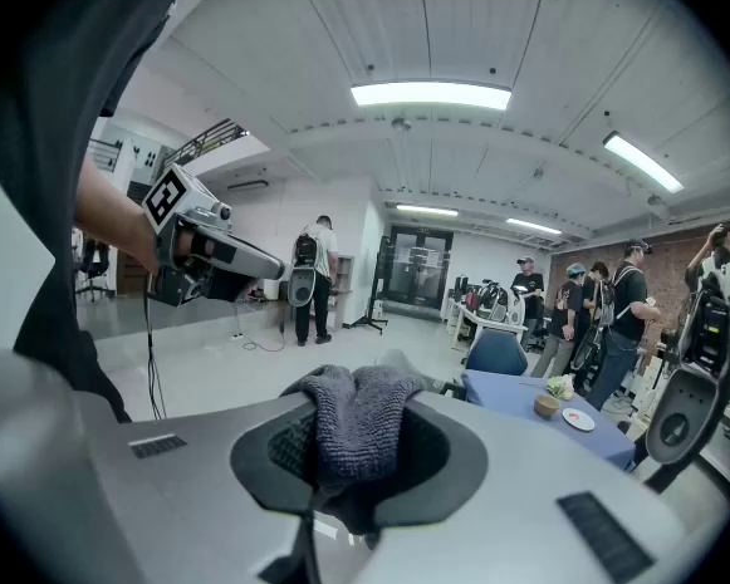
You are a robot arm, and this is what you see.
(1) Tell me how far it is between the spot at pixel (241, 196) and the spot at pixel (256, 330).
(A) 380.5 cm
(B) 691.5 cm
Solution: (A) 380.5 cm
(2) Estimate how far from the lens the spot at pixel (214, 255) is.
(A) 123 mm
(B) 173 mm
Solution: (B) 173 mm
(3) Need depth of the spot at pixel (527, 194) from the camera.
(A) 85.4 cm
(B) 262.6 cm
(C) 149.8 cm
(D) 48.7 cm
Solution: (B) 262.6 cm
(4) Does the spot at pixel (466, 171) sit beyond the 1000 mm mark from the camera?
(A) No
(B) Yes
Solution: (B) Yes
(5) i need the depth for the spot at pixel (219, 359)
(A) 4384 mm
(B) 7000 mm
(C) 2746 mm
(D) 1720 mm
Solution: (D) 1720 mm
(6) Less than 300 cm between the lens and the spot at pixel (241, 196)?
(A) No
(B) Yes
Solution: (A) No
